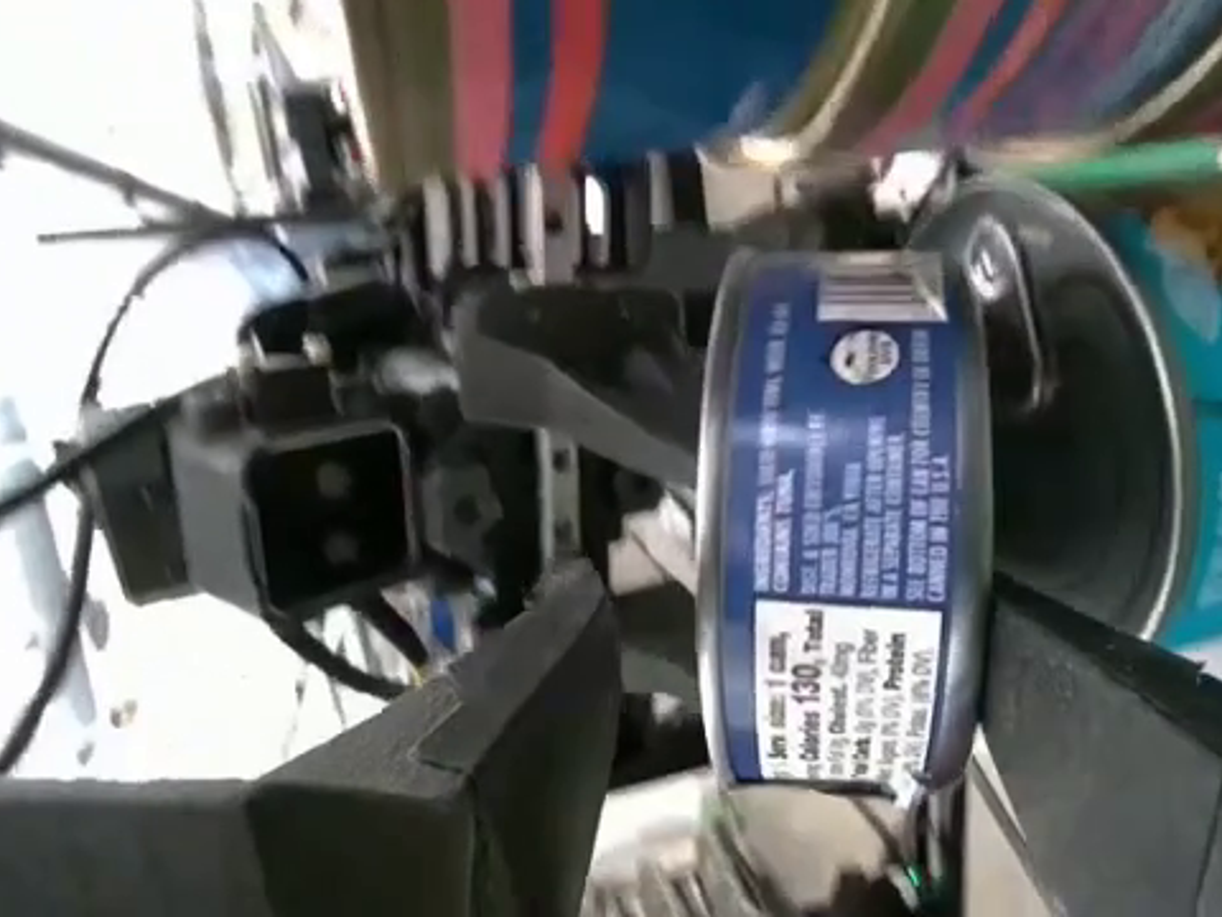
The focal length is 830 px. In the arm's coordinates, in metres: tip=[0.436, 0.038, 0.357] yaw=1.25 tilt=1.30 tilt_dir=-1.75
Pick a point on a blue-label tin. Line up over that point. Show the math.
Blue-label tin: at (841, 510)
Going straight down, the gripper lands at: (1084, 552)
Gap right in the picture ≈ 0.007 m (measured in the arm's xy plane; from this camera angle, the point appears left of the landing spot)
Gap up in the picture ≈ 0.018 m
Picture right, in the arm's axes = (cos(yaw), sin(yaw)) = (cos(1.25), sin(1.25)) = (0.315, 0.949)
Picture up, in the arm's axes = (-sin(yaw), cos(yaw)) = (-0.949, 0.315)
Move = gap right × picture right + gap up × picture up = 0.007 × (0.315, 0.949) + 0.018 × (-0.949, 0.315) = (-0.015, 0.012) m
Goal = tip + move = (0.436, 0.038) + (-0.015, 0.012) = (0.421, 0.050) m
Distance to move = √((-0.015)² + 0.012²) = 0.019 m
Lined up to begin with (within 0.02 m)? 0.019 < 0.02, so yes
